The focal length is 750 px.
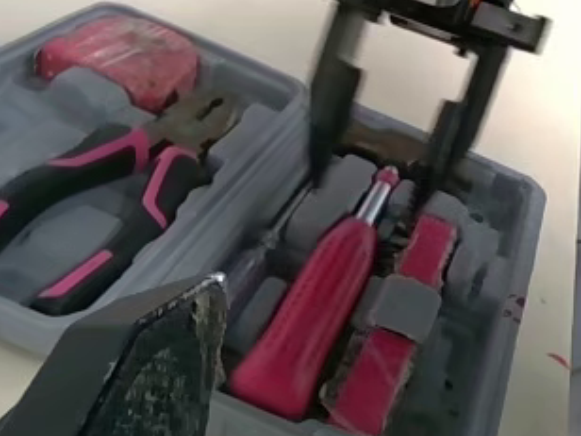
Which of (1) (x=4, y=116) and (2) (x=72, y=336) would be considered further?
(1) (x=4, y=116)

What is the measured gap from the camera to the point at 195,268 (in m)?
0.260

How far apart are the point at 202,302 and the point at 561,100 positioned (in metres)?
0.416

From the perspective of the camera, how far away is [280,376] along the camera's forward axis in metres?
0.230

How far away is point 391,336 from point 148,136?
12.6 cm

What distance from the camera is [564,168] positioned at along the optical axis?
0.393 metres

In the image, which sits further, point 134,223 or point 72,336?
point 134,223

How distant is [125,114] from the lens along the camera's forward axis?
320 mm

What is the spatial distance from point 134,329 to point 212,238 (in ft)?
0.645

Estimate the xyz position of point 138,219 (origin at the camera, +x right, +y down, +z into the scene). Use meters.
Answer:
(-0.051, 0.001, 0.269)

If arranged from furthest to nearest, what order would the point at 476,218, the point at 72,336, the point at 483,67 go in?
the point at 476,218, the point at 483,67, the point at 72,336

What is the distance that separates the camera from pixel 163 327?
83 millimetres

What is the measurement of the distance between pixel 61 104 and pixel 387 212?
14.1 centimetres

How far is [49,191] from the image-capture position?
27.1cm

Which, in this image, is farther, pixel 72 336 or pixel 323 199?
pixel 323 199

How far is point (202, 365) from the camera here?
0.097 m

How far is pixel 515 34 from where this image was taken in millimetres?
240

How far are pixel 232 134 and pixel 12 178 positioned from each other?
0.086 m

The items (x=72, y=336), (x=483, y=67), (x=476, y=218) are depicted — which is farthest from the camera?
(x=476, y=218)

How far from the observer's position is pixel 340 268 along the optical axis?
267 mm

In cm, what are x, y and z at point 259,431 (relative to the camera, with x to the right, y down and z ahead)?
(-0.8, 6.3, 22.3)

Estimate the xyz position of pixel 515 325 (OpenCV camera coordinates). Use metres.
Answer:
(0.084, 0.040, 0.269)

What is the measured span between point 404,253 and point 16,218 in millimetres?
137
